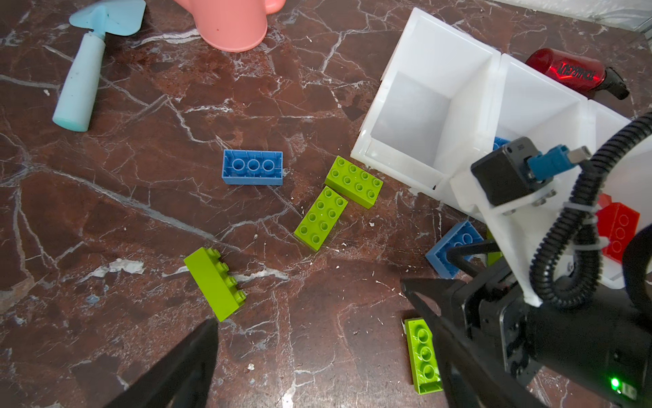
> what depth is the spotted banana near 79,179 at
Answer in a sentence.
This photo doesn't show any spotted banana.
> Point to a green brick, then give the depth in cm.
215,282, 21.0 centimeters
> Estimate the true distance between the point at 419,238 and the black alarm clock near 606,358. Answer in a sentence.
I can't tell, because I don't see any black alarm clock.
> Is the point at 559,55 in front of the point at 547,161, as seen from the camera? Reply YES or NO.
NO
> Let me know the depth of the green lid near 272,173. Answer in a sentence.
I'd need a view that shows the green lid, and this one doesn't.
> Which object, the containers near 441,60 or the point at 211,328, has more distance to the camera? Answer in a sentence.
That would be the containers near 441,60.
